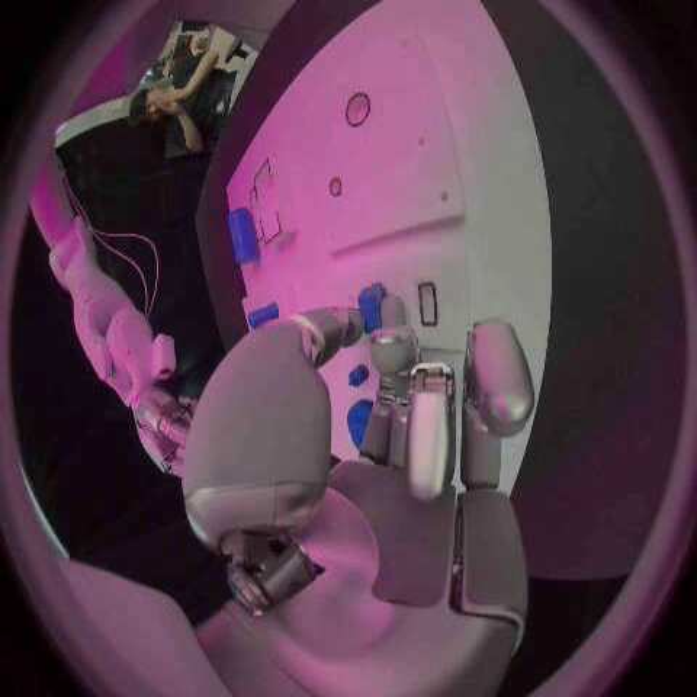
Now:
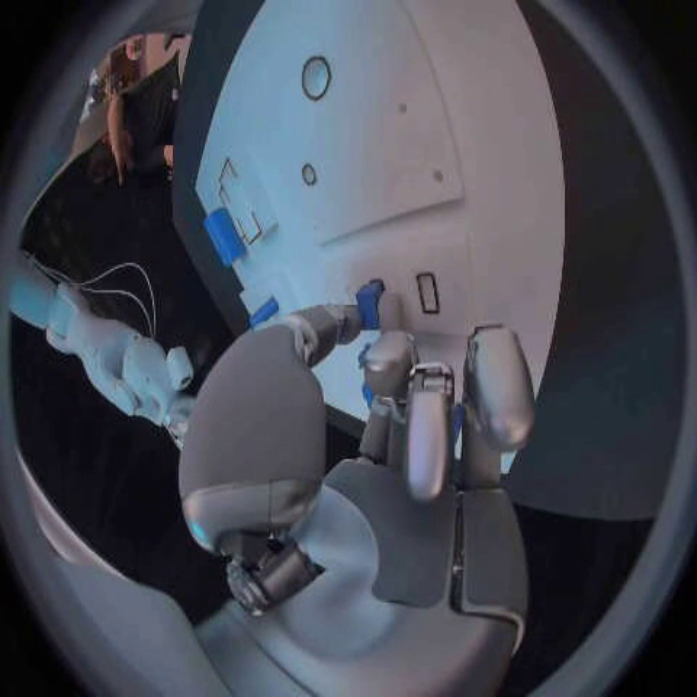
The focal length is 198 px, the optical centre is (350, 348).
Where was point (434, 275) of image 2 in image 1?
[435, 285]
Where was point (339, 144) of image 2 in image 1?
[366, 163]
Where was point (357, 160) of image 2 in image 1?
[380, 178]
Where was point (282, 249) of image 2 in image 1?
[295, 255]
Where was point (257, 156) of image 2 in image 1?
[293, 165]
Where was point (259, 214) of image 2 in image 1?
[283, 215]
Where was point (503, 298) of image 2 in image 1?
[496, 312]
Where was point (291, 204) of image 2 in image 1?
[313, 212]
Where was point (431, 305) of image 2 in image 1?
[430, 317]
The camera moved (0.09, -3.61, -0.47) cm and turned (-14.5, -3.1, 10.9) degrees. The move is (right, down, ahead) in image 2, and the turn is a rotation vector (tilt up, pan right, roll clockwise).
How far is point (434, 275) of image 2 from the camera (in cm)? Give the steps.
In image 1: (435, 285)
Lens distortion: too large to triangulate
Depth by eye ≈ 10.8 cm
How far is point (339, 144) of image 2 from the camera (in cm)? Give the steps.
In image 1: (366, 163)
Lens distortion: too large to triangulate
Depth by eye ≈ 9.1 cm
